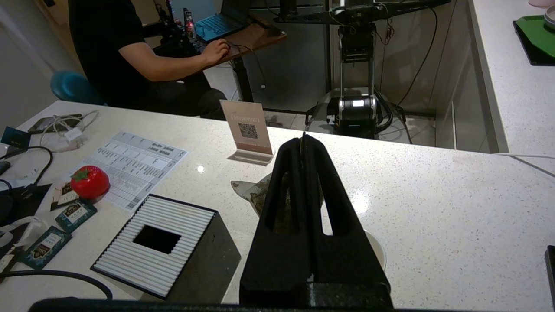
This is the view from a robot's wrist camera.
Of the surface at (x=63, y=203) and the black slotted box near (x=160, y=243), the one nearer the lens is the black slotted box near (x=160, y=243).
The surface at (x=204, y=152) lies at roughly 0.75 meters from the camera.
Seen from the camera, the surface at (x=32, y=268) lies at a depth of 0.59 meters.
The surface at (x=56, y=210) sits 0.70 meters from the camera.
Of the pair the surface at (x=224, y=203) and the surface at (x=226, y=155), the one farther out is the surface at (x=226, y=155).
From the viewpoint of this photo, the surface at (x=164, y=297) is 0.34 meters away.
